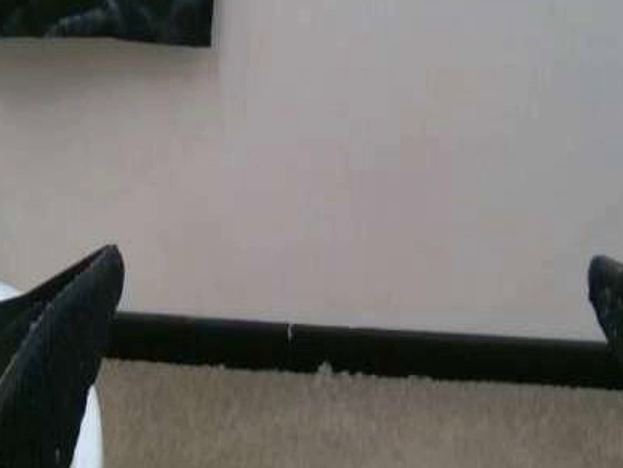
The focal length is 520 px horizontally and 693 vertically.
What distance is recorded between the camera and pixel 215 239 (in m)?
0.60

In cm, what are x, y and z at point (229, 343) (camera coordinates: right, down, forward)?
(-10.3, 10.3, 64.4)

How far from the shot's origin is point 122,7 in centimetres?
48.0

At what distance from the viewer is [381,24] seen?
20.44 inches

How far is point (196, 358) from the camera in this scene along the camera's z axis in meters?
0.65

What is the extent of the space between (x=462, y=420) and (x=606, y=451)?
0.544 feet

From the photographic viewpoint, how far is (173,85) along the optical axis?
535mm

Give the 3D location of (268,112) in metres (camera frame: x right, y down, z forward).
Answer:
(-0.046, -0.096, 0.547)

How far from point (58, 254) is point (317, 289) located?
0.31m

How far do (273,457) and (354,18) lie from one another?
0.35 metres

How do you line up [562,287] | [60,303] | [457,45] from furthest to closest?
[562,287] → [457,45] → [60,303]

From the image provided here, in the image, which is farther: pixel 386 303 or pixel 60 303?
pixel 386 303

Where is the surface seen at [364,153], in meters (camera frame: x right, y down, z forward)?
(0.056, -0.066, 0.566)

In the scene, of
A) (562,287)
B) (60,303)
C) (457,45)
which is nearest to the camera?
(60,303)

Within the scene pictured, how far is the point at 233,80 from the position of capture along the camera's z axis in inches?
21.04

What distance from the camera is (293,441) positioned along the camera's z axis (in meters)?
0.58

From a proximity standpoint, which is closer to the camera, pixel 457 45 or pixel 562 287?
pixel 457 45

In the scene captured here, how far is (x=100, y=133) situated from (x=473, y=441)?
19.30 inches

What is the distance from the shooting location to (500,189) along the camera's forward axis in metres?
0.58

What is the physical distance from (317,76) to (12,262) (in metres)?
0.40

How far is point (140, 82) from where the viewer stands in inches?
20.97

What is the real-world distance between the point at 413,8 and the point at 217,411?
39.4 cm

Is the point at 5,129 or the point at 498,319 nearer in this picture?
the point at 5,129
